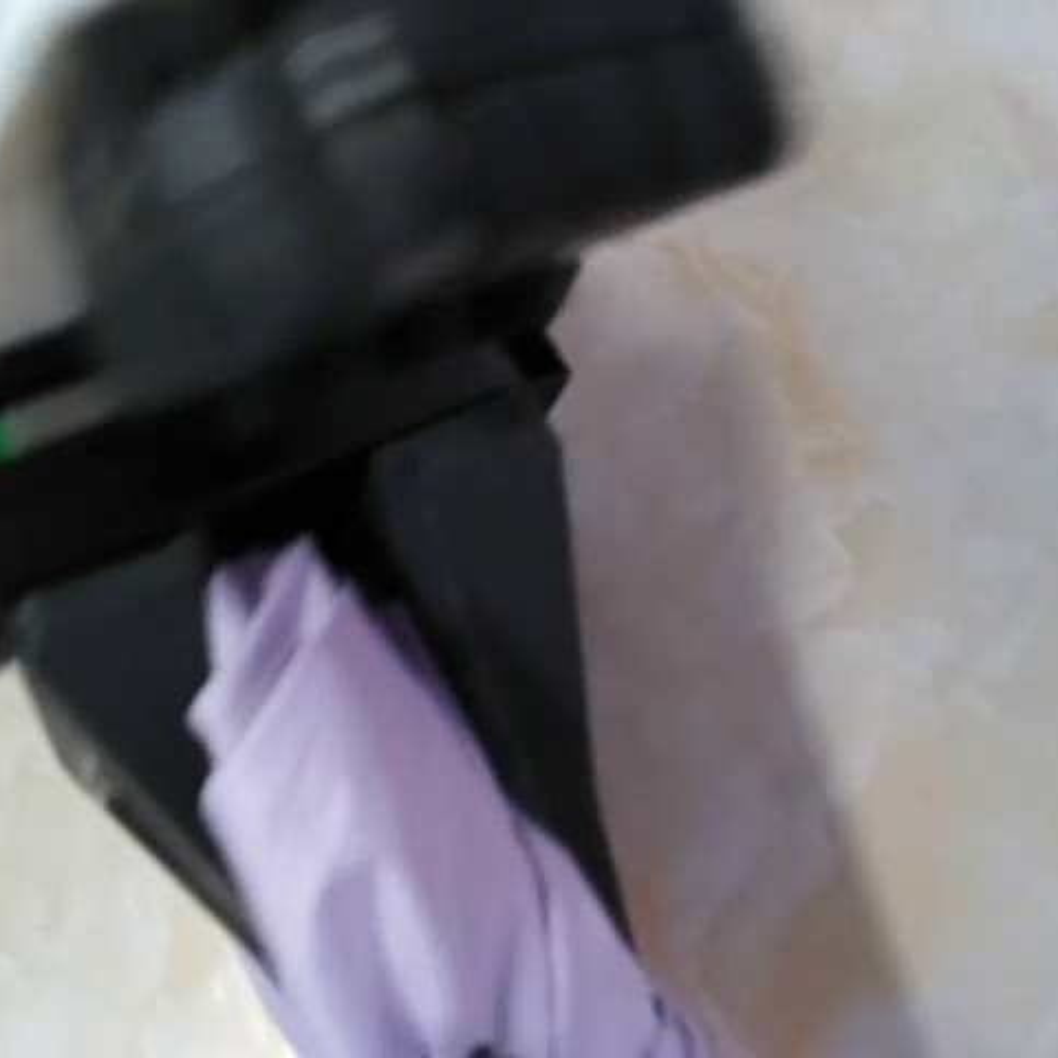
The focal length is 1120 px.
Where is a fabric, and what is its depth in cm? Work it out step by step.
Pixel: (430, 926)
Edges: (266, 949), (496, 786)
Size in pixels = √((496 - 266)² + (949 - 786)²) = 282 px
True size ≈ 3.1 cm
Distance from the camera = focal length · true size / size in pixels = 1120 · 3.1 / 282 = 12.3 cm
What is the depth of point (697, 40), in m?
0.062
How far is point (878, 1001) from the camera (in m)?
0.155
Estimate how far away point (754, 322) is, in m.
0.197
